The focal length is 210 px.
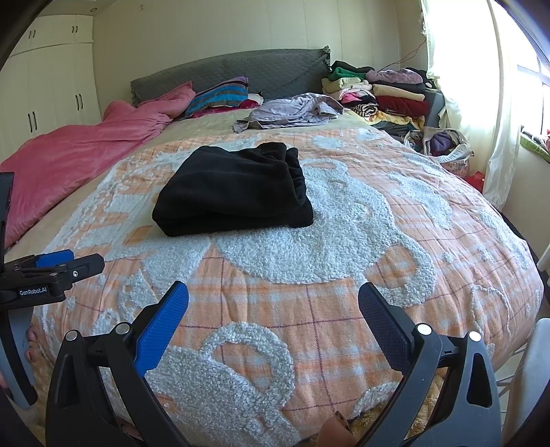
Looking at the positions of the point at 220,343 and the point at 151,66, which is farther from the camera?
the point at 151,66

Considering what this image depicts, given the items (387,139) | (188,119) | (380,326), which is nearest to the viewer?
(380,326)

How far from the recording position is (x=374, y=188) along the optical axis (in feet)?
1.04

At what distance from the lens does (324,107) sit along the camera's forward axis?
0.82 m

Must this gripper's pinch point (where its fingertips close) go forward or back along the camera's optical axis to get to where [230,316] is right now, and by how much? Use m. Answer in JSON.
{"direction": "forward", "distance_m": 0.042}

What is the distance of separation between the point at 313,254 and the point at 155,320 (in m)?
0.17

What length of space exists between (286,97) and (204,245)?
202.6cm

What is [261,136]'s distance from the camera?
0.65 m

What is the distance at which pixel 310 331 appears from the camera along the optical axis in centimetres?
15.7

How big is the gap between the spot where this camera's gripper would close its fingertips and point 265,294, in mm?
64

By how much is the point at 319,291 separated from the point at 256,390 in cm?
10.5

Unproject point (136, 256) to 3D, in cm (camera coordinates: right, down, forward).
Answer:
(-17.6, 3.9, 22.8)

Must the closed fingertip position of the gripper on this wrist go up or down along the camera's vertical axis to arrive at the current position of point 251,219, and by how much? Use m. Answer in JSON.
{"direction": "up", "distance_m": 0.044}

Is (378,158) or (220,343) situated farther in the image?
(378,158)

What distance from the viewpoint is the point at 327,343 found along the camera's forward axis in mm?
148

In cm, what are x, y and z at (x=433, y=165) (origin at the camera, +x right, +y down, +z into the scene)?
(41.7, -15.7, 41.4)

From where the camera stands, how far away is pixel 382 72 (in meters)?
1.33

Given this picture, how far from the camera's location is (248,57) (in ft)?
5.28

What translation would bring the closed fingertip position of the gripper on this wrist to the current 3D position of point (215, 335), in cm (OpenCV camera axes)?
(-5.0, 5.6, 2.7)

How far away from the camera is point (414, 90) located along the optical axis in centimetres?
123.1

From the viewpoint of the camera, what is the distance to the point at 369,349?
138 mm

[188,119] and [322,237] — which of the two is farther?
[188,119]

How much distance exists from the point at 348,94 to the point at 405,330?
1811 millimetres

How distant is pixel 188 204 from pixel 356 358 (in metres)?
0.23

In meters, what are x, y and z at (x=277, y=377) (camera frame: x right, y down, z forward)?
(0.003, 0.114, 0.130)

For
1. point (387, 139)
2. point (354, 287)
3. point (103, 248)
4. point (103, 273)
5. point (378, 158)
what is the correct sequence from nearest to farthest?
1. point (354, 287)
2. point (103, 273)
3. point (103, 248)
4. point (378, 158)
5. point (387, 139)

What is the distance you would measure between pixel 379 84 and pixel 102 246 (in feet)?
6.62
